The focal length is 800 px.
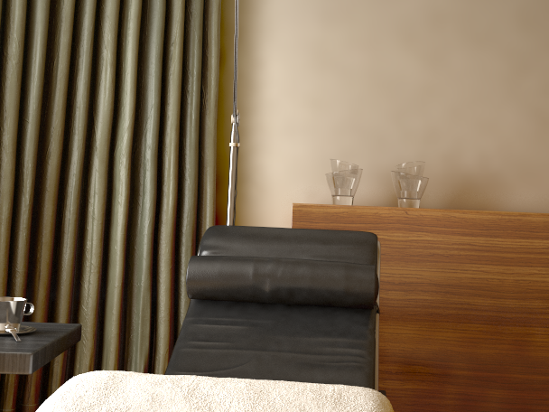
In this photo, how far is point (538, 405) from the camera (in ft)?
9.79

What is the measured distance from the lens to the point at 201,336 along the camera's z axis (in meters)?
2.30

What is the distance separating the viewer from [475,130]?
347cm

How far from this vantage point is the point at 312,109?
3.56 meters

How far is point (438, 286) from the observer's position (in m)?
3.04

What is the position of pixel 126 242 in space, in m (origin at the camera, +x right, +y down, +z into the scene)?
(-0.59, 0.14, 3.22)

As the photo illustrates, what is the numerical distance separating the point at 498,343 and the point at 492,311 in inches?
4.8

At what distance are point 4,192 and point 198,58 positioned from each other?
38.8 inches

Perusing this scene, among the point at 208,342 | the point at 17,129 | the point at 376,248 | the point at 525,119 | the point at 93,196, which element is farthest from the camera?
the point at 525,119

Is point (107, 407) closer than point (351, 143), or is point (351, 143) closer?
point (107, 407)

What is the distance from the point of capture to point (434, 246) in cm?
304

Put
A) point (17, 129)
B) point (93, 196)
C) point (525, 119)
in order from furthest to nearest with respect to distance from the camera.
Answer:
point (525, 119)
point (93, 196)
point (17, 129)

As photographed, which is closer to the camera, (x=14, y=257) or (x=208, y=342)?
(x=208, y=342)

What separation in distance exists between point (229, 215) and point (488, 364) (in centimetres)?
112

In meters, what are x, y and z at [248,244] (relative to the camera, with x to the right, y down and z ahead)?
(-0.08, 0.12, 2.54)

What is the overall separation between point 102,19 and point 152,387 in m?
2.04

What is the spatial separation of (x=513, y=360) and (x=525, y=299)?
0.75 ft

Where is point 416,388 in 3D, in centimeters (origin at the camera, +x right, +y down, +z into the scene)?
(54, 69, 304)

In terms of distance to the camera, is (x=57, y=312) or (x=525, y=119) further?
(x=525, y=119)

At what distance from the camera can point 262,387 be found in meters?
1.44

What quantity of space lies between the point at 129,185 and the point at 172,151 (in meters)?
0.23

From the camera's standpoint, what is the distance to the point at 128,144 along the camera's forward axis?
3144 mm

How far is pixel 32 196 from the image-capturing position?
9.59 ft
